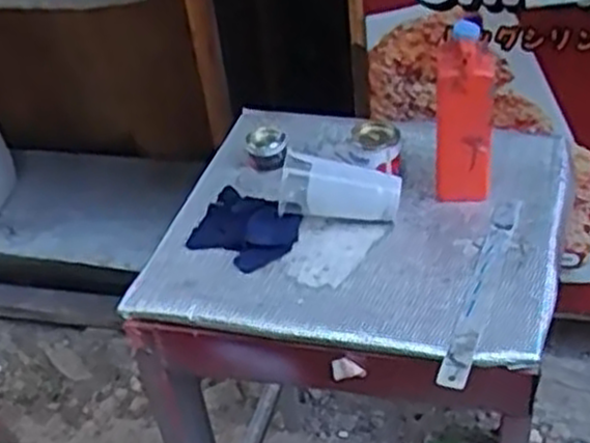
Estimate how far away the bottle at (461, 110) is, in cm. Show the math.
Edge pixels: (467, 20), (463, 201)
True size ≈ 23.5 cm
Size in the image = √((467 - 463)² + (201 - 20)²) = 181 px
Focal length ≈ 830 px
Depth = focal length · true size / size in the image = 830 · 23.5 / 181 = 107.8 cm
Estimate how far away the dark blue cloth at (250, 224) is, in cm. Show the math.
Edge pixels: (205, 212), (291, 249)
True size ≈ 12.4 cm
Size in the image = √((291 - 205)² + (249 - 212)²) = 94 px
Depth = focal length · true size / size in the image = 830 · 12.4 / 94 = 109.5 cm
